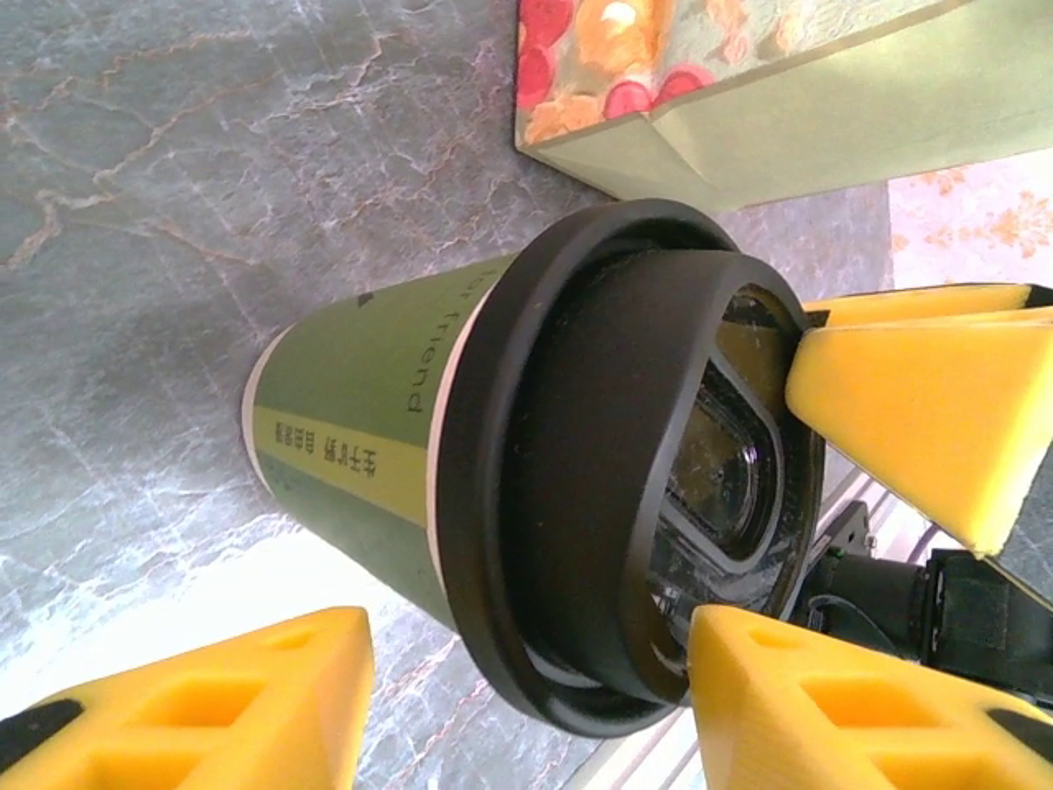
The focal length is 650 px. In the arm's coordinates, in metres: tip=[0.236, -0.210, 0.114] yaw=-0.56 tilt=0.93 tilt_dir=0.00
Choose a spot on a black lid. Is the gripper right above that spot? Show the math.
Black lid: at (598, 382)
Spot straight below the gripper: (526, 636)
Gap right in the image ~ 0.002 m
Gap up in the image ~ 0.037 m
Image right, in the arm's axes = (cos(yaw), sin(yaw)) = (cos(-0.56), sin(-0.56)) = (0.847, -0.531)
Image up, in the arm's axes = (-sin(yaw), cos(yaw)) = (0.531, 0.847)
Move = gap right * image right + gap up * image up = 0.002 * (0.847, -0.531) + 0.037 * (0.531, 0.847) = (0.021, 0.030) m
New position = tip + move = (0.236, -0.210) + (0.021, 0.030) = (0.257, -0.180) m
Length of the move = sqrt(0.021**2 + 0.030**2) = 0.037 m
Lined up (within 0.02 m)? 0.037 >= 0.02, so no
